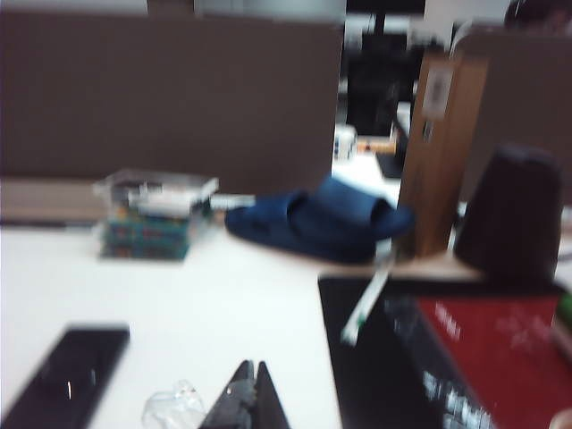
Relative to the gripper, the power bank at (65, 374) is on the left.
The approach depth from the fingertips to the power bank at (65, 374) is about 0.177 m.
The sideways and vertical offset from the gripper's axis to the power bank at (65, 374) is 0.203 m left and 0.241 m down.
